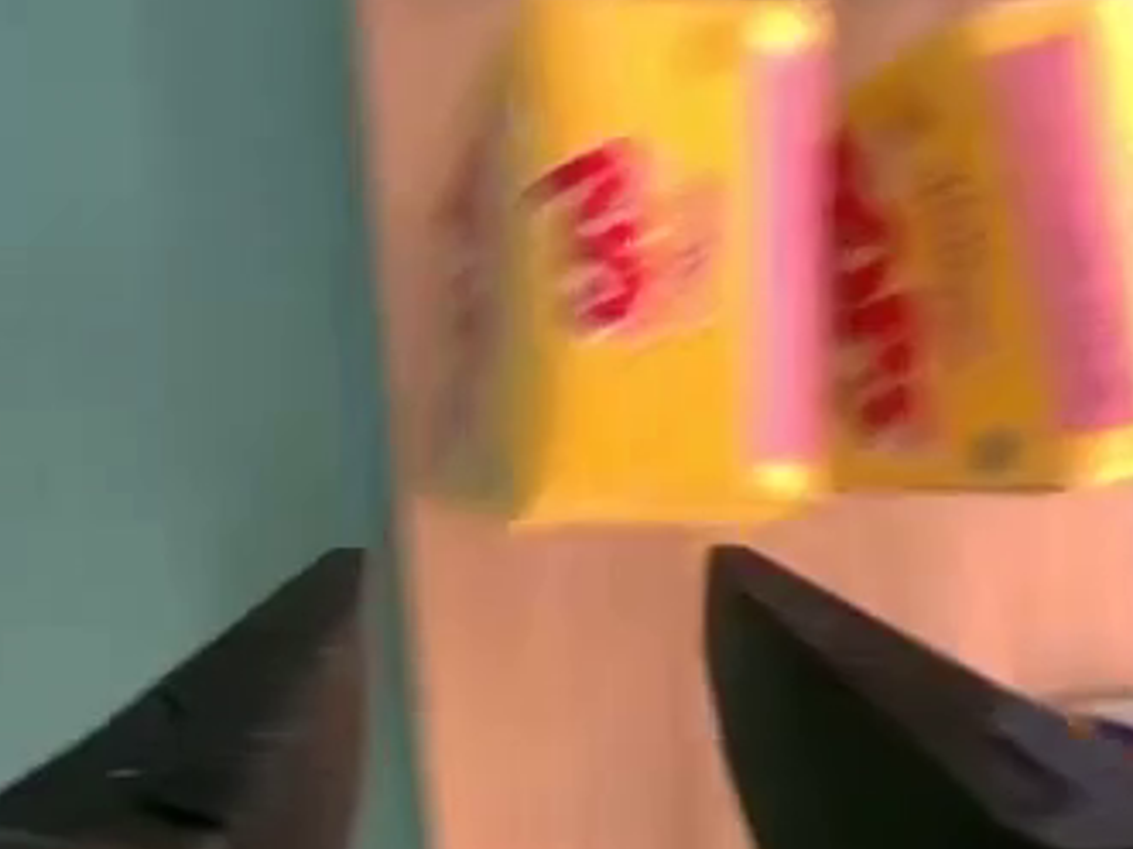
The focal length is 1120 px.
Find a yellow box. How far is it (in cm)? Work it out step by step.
Pixel: (1069, 299)
Edges: (1024, 3), (1082, 482)
Apparent size = sqrt((1082 - 1024)**2 + (482 - 3)**2) = 482 px
Actual size ~ 6.7 cm
Depth = focal length * actual size / apparent size = 1120 * 6.7 / 482 = 15.6 cm
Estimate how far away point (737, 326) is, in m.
0.140
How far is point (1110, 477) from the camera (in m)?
0.153
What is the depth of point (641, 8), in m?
0.142
